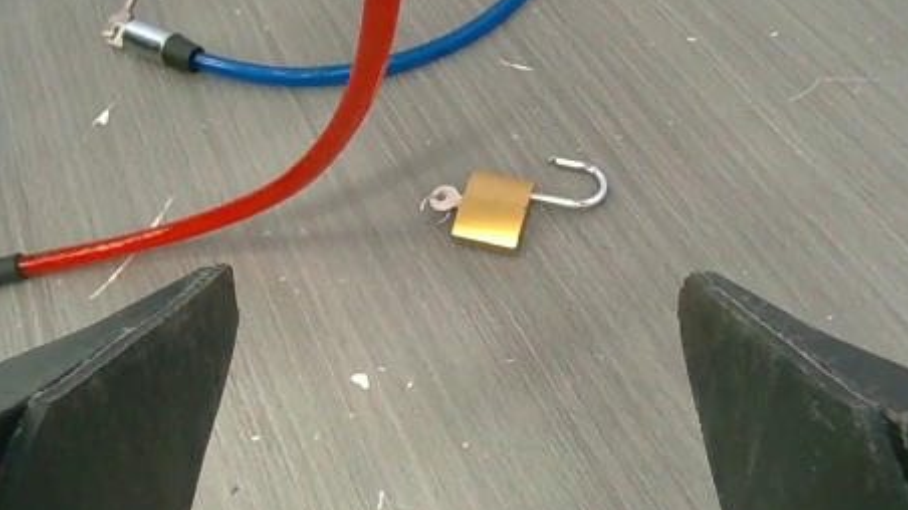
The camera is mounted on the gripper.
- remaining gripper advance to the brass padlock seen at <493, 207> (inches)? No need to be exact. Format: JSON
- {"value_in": 8}
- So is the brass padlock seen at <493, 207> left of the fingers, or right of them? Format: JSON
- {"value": "right"}
